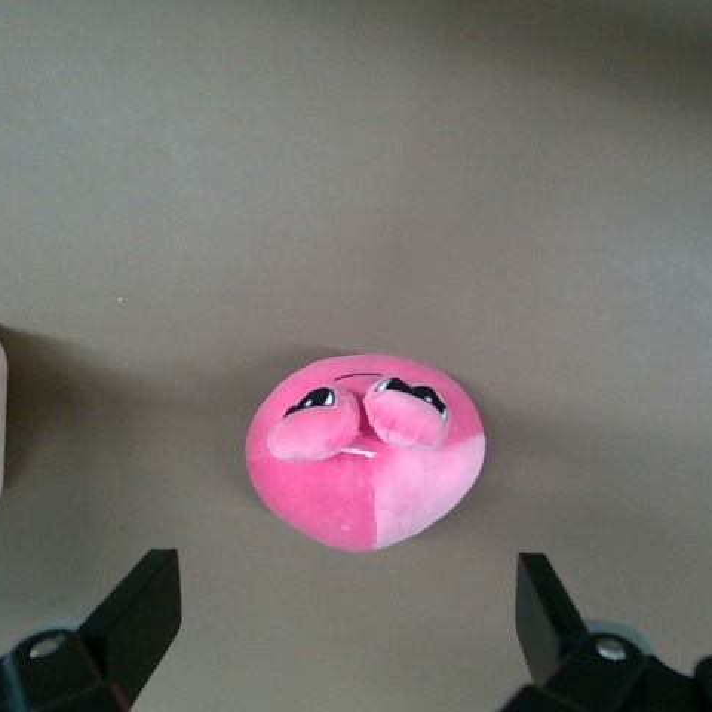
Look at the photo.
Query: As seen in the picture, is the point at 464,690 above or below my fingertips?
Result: Below.
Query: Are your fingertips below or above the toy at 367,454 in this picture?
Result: Below.
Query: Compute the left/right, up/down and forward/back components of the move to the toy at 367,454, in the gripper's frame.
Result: 0.004 m to the left; 0.029 m down; 0.215 m forward.
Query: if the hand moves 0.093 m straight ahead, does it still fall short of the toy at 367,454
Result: Yes.
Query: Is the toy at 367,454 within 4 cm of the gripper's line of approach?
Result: Yes.
